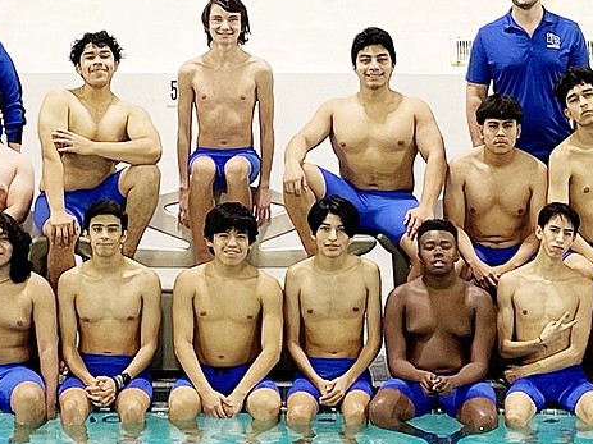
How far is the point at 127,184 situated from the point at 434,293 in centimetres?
149

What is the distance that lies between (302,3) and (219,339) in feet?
12.1

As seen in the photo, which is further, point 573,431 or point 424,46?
point 424,46

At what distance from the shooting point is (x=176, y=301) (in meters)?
6.15

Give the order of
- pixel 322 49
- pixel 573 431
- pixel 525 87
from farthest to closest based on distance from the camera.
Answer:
pixel 322 49
pixel 525 87
pixel 573 431

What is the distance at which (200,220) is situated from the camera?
656 centimetres

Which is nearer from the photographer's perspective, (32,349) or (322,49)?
(32,349)

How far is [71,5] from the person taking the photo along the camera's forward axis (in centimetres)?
918

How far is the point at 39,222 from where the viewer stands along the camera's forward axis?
6.54 meters

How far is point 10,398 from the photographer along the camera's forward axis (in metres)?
5.82

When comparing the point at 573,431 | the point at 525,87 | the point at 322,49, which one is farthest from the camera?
the point at 322,49

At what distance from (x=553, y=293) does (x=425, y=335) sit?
0.56 m

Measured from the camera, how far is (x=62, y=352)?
20.1ft

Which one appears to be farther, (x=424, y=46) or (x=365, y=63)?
(x=424, y=46)

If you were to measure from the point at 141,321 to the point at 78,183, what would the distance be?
0.85 m

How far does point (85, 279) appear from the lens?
6144 mm

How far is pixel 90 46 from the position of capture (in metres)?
6.49

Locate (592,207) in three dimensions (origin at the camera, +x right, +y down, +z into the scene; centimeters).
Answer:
(131, -6, 651)

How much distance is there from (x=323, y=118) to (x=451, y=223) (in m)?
0.86

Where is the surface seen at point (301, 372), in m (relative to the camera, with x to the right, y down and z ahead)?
(0.02, 0.64, 6.18)

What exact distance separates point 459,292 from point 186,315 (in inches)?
45.2

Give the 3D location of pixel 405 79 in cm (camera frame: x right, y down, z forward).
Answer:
(68, -89, 907)

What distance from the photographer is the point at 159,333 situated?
631 cm
